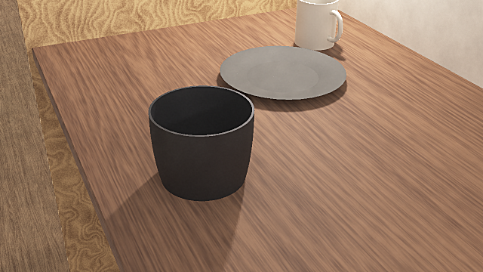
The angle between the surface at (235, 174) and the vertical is 8 deg.
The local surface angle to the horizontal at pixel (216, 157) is 87 deg.
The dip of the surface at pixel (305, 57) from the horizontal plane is 14 deg.
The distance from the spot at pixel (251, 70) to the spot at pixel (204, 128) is 0.295 m.
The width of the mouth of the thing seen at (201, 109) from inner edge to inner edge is 0.135 m.
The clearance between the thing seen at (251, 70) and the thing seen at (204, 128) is 0.164 m.
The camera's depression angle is 31 deg.
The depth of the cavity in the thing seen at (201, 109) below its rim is 0.101 m.
